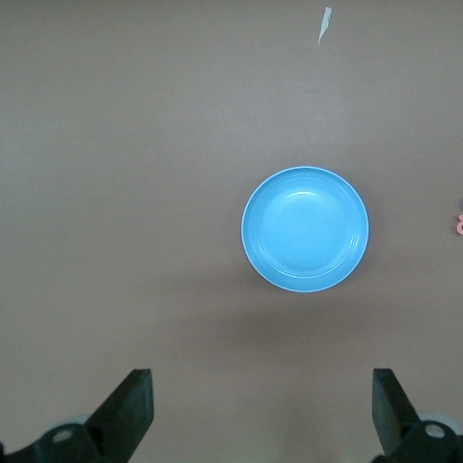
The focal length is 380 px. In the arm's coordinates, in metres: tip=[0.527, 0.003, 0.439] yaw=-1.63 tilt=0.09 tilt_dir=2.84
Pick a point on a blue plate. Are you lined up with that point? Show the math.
Blue plate: at (305, 229)
Where the gripper would land: (287, 226)
Error right in the picture ~ 0.028 m
Error up in the picture ~ -0.004 m
Picture right, in the arm's axes = (cos(yaw), sin(yaw)) = (cos(-1.63), sin(-1.63)) = (-0.059, -0.998)
Picture up, in the arm's axes = (-sin(yaw), cos(yaw)) = (0.998, -0.059)
Move = error right * picture right + error up * picture up = 0.028 * (-0.059, -0.998) + (-0.004) * (0.998, -0.059) = (-0.006, -0.028) m
Goal = tip + move = (0.527, 0.003) + (-0.006, -0.028) = (0.521, -0.025) m
Distance to move = sqrt((-0.006)**2 + (-0.028)**2) = 0.029 m
Lined up (within 0.02 m)? 0.029 >= 0.02, so no
